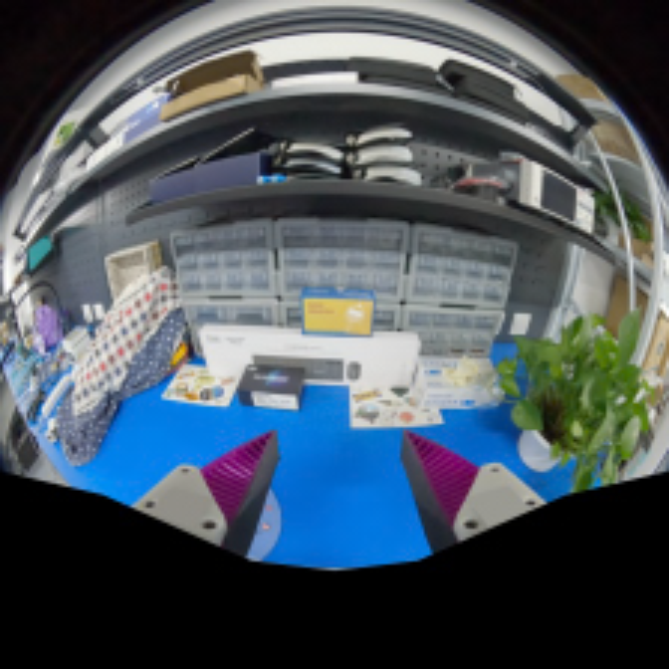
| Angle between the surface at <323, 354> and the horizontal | 89 deg |
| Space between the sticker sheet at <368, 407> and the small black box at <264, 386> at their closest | 107 millimetres |
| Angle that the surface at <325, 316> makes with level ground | 89 deg |
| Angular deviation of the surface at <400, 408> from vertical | 89 deg |
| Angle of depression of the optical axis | 30 deg |
